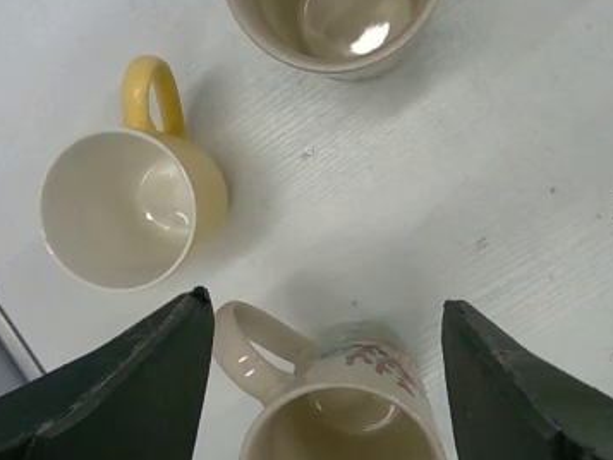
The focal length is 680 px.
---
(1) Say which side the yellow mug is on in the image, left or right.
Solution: Left.
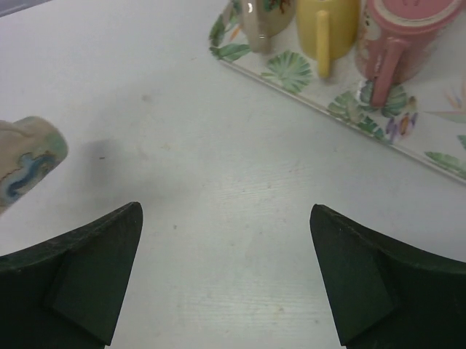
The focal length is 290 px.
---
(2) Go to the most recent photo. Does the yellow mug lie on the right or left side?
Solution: Right.
